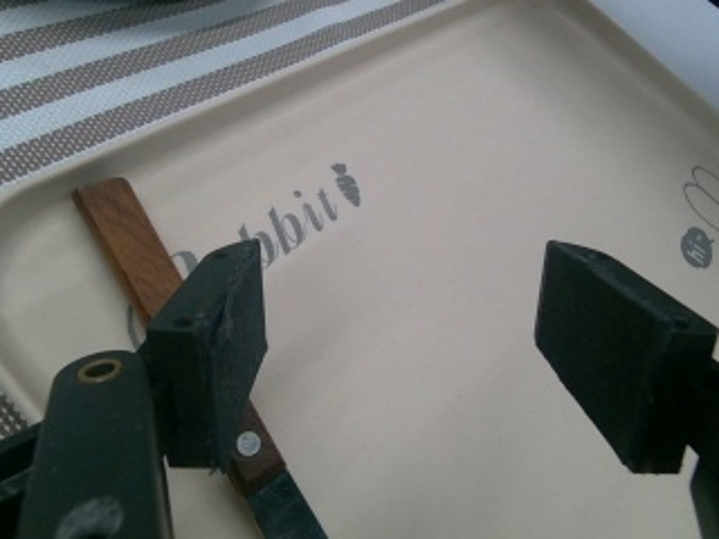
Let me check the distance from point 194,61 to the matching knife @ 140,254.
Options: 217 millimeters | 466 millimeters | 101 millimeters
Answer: 101 millimeters
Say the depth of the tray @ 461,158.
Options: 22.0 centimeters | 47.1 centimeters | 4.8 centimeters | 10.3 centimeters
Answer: 22.0 centimeters
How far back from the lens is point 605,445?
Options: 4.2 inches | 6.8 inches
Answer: 6.8 inches
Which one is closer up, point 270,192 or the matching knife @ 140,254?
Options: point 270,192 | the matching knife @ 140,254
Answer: the matching knife @ 140,254
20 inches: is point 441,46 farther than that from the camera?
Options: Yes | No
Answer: No
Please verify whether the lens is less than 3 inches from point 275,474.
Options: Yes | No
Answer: No
